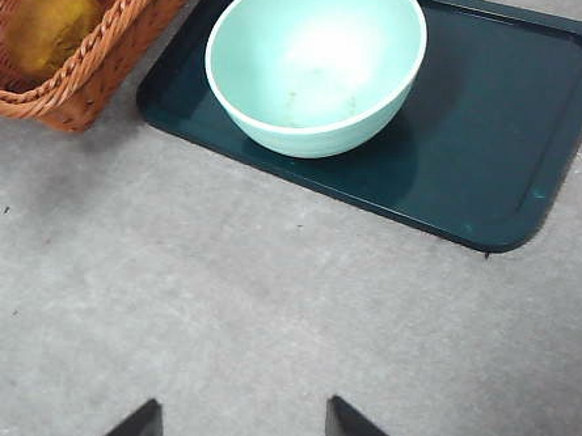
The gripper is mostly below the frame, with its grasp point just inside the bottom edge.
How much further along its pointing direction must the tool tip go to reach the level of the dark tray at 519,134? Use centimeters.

24.2 cm in the pointing direction.

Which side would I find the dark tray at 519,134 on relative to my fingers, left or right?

It's right for the dark tray at 519,134.

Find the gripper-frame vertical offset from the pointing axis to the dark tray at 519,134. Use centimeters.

It's 2.5 cm up.

